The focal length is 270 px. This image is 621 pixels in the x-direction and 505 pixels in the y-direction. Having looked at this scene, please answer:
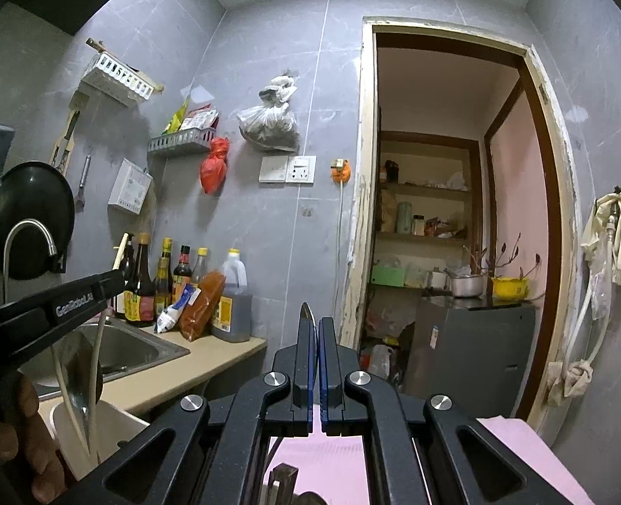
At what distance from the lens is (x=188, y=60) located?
87.2 centimetres

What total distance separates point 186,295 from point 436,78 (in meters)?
2.02

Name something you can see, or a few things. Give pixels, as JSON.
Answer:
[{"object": "thin metal utensil", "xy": [307, 310]}]

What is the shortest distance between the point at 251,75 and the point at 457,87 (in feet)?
5.11

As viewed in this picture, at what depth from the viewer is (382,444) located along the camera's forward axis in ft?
0.17

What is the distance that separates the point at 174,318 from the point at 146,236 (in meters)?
0.25

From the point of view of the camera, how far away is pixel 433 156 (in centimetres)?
195.1

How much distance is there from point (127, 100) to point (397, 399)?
1.01m

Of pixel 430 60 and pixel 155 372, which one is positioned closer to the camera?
pixel 155 372

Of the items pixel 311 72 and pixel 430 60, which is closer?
pixel 311 72

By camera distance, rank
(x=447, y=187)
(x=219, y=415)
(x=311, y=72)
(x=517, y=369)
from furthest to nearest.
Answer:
1. (x=447, y=187)
2. (x=517, y=369)
3. (x=311, y=72)
4. (x=219, y=415)

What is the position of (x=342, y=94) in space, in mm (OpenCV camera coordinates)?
(103, -512, 750)

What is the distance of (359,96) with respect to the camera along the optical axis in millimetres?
737

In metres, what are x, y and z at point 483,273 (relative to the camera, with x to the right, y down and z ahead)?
(1.241, 0.143, 1.618)

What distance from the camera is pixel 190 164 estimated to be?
0.88 m

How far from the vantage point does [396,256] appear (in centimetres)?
197.2

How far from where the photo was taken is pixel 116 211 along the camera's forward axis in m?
0.72

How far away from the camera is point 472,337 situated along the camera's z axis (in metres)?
0.92
